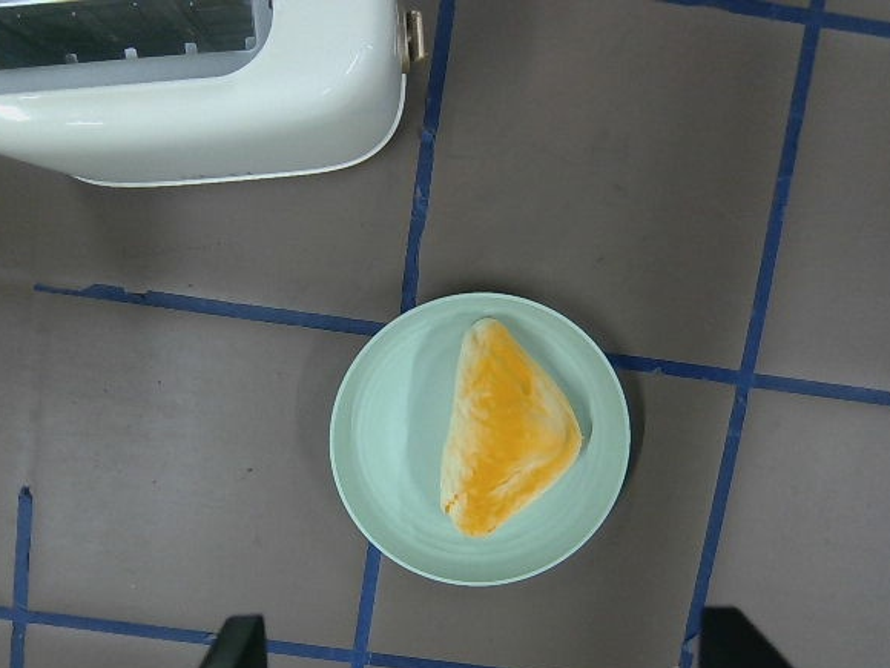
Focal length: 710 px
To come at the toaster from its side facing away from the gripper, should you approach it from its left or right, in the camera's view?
left
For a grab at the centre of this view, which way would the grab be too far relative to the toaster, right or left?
right
